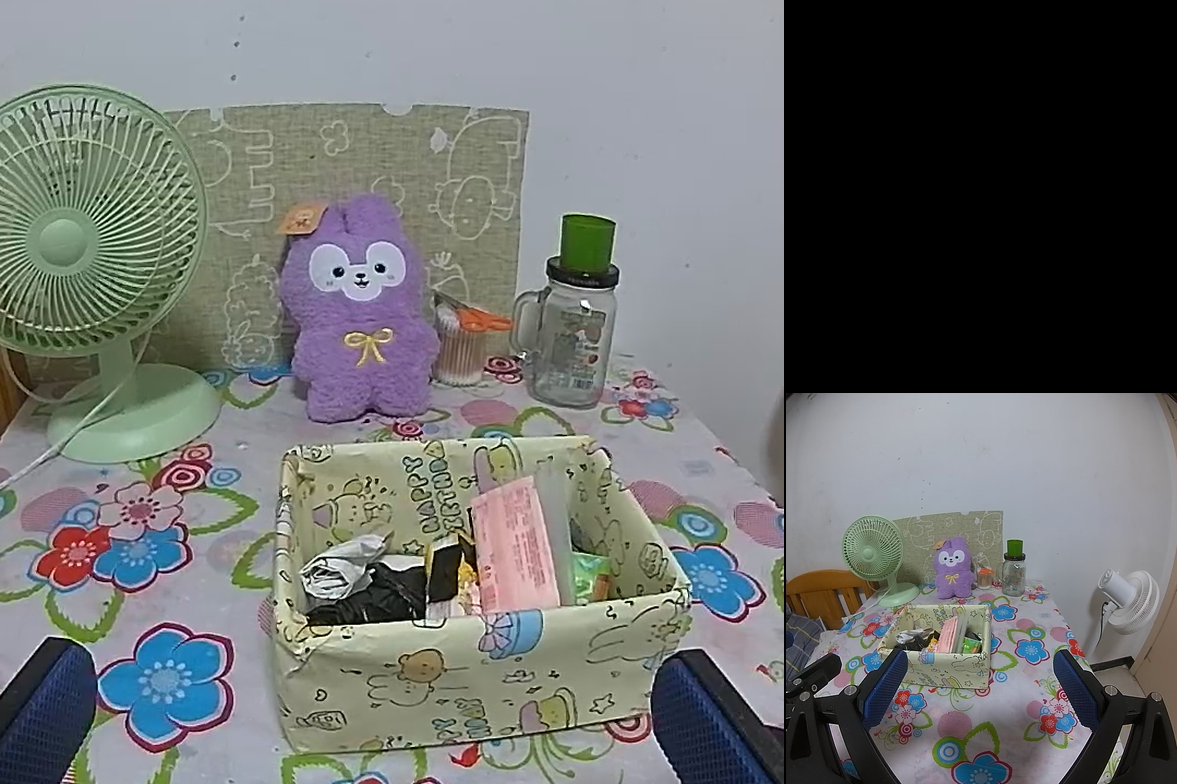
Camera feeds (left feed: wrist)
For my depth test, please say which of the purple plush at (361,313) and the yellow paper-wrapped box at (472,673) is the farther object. The purple plush sits farther back.
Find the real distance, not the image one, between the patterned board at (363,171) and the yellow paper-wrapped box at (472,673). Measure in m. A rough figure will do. It's about 0.53 m.
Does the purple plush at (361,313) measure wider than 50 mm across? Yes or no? yes
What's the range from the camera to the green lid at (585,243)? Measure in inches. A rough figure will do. Around 23 in.
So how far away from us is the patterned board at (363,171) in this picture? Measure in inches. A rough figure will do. Close to 25 in.
